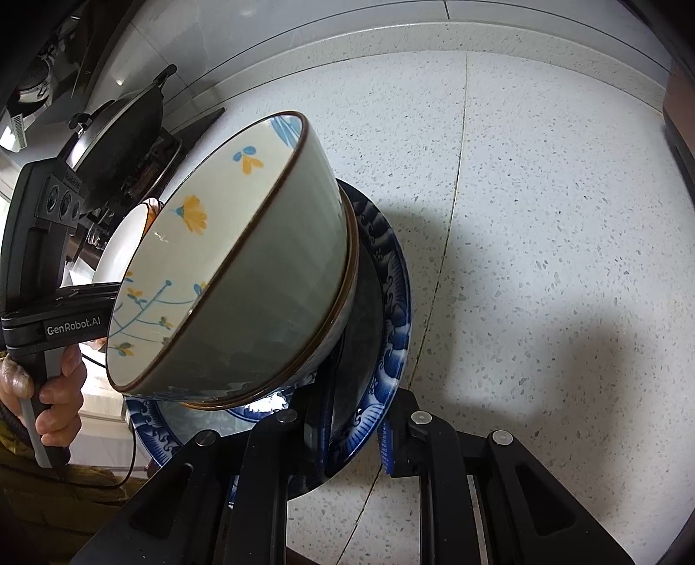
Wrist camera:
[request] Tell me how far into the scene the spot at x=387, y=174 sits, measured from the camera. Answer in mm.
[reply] 174 mm
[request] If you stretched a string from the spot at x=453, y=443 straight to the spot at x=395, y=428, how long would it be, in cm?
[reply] 2 cm
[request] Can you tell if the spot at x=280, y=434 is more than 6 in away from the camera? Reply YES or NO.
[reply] NO
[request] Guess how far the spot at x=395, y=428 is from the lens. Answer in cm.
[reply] 8 cm
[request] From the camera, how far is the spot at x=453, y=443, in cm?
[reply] 7 cm
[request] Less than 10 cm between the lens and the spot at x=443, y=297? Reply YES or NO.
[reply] NO
